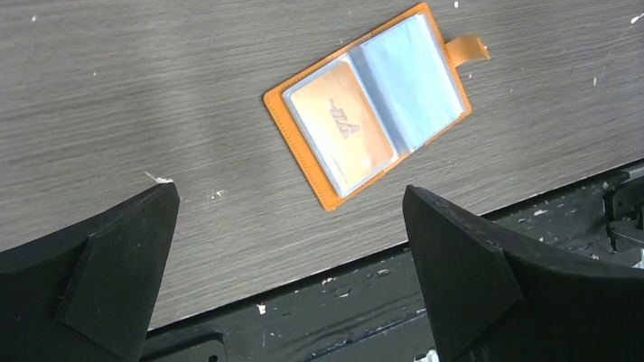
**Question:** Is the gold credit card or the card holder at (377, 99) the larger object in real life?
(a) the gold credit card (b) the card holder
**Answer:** b

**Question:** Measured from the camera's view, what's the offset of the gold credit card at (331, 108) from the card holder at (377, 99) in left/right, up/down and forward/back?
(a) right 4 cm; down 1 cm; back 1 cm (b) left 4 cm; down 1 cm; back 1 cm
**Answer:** b

